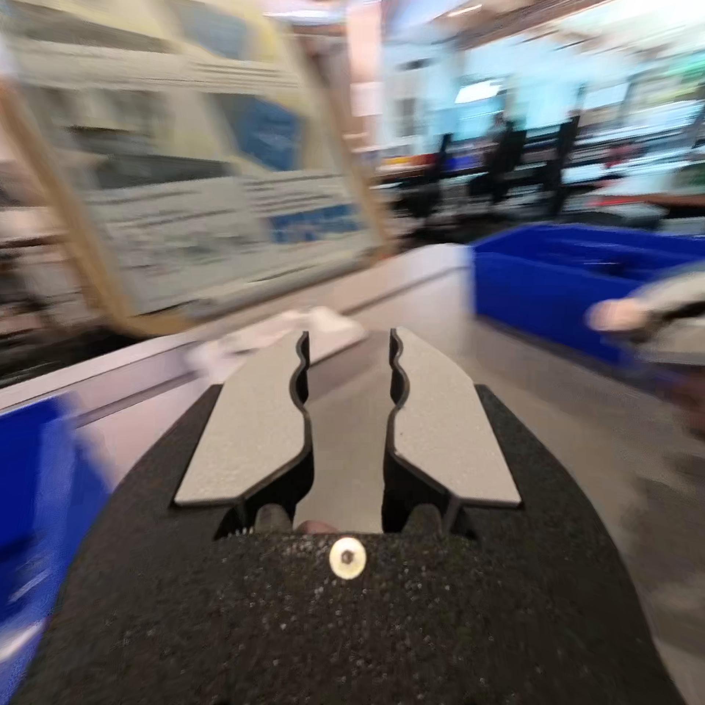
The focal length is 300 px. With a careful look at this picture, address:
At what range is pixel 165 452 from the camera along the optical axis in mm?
71

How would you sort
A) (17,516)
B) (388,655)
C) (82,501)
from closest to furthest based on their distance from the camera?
(388,655) → (82,501) → (17,516)

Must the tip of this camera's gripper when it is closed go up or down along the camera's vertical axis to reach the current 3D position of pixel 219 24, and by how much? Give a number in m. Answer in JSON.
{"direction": "up", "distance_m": 0.355}

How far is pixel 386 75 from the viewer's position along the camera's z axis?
16.091ft

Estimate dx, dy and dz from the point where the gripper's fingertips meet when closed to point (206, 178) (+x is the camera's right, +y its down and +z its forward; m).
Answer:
(-0.144, -0.163, 0.150)

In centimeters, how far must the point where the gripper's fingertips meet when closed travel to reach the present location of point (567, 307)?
33.9

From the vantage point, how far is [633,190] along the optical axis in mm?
1336

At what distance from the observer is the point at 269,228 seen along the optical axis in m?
0.321

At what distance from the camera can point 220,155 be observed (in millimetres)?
302

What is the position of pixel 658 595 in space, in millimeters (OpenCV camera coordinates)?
(181, 144, 175)

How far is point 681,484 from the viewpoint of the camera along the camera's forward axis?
22.6 cm

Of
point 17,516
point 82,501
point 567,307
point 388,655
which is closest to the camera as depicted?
point 388,655

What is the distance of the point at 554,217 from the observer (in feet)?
6.138

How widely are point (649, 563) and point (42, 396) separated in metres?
0.653

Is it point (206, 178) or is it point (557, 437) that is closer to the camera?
point (557, 437)

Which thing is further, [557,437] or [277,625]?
[557,437]

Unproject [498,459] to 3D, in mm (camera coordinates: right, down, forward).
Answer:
(34, 25, 70)

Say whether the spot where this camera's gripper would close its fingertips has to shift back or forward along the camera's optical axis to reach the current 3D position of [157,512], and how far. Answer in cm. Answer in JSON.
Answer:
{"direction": "back", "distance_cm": 8.4}

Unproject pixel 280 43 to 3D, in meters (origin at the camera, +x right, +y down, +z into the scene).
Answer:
(-0.087, -0.373, 0.358)

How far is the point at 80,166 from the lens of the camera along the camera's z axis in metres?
0.247

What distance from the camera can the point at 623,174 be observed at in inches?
75.23

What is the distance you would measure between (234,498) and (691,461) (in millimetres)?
356

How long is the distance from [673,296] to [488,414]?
163 mm

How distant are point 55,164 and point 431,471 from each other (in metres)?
0.358

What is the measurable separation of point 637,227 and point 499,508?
249.6cm

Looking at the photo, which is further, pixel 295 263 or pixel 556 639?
pixel 295 263

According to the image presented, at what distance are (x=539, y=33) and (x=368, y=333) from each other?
696.3 cm
